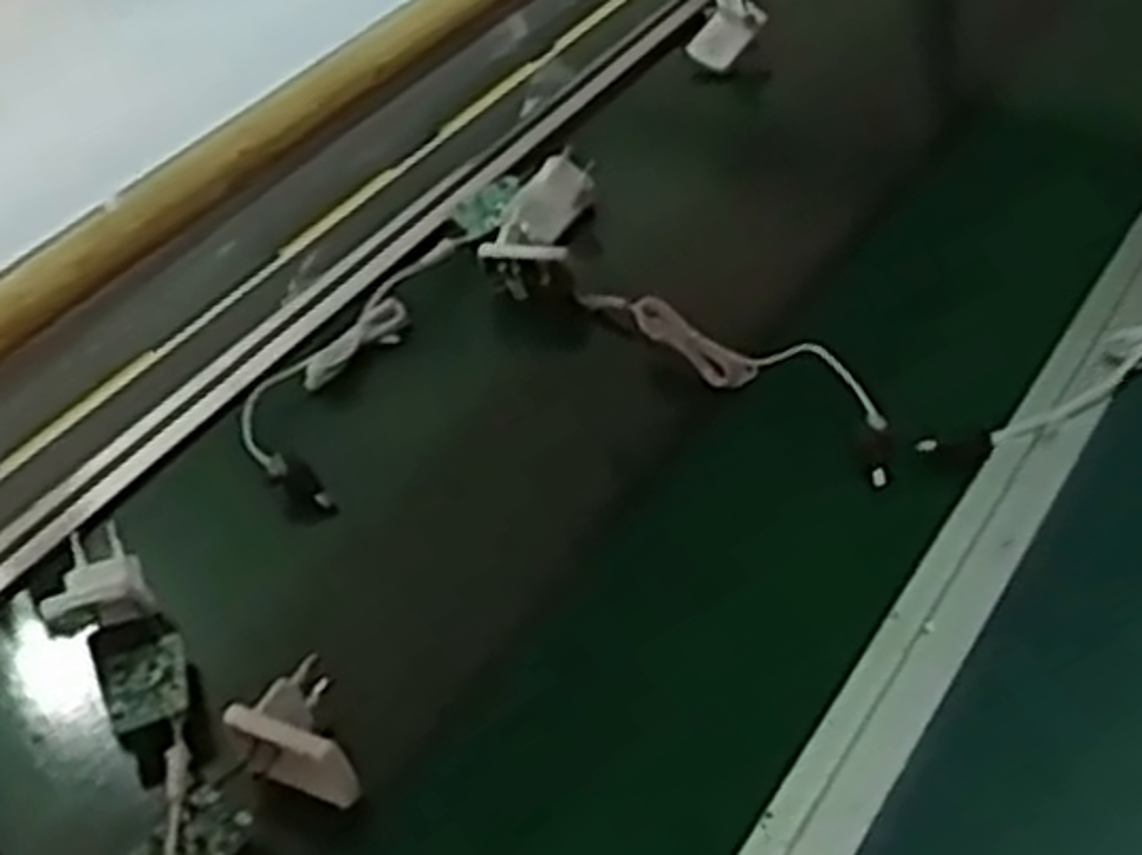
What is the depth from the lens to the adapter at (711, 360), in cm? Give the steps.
Edges: (510, 197), (886, 478)
Actual size across the line of sight ≈ 26.7 cm
Size in pixels = √((886 − 510)² + (478 − 197)²) = 469 px
Focal length ≈ 1450 px
Distance = focal length × actual size / size in pixels = 1450 × 26.7 / 469 = 82.5 cm
